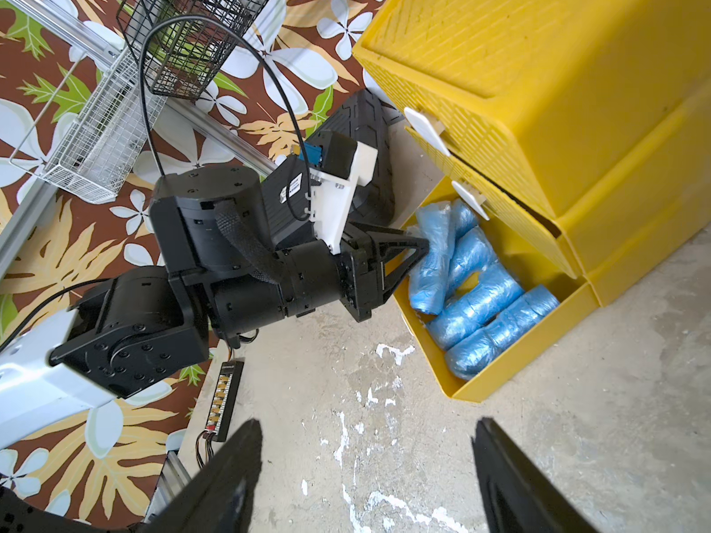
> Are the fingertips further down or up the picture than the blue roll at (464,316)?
down
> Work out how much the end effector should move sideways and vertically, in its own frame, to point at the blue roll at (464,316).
right: 9.6 centimeters, down: 8.8 centimeters
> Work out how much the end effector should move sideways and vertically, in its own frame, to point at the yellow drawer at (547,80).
right: 6.3 centimeters, up: 9.5 centimeters
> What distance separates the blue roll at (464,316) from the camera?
29.8 centimeters
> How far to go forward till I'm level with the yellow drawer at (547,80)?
5.9 centimeters
